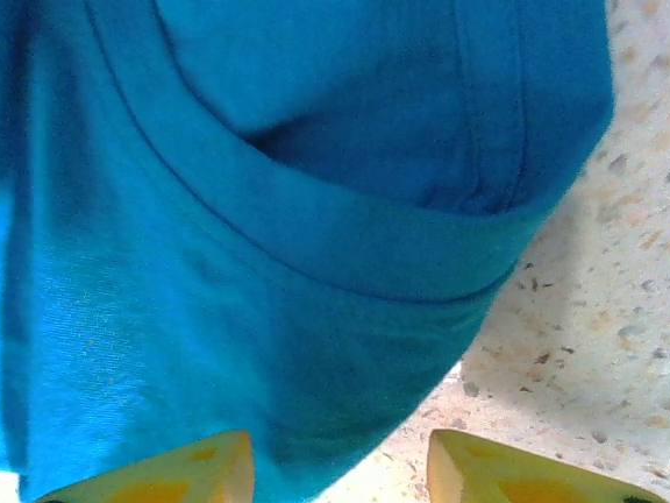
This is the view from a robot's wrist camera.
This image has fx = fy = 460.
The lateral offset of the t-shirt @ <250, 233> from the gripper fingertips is 0.018 meters left.
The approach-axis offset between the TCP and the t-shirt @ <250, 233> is 0.018 meters.
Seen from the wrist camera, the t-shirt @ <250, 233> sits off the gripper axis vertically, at 0.041 meters up.
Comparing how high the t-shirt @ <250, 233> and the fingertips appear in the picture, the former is higher.
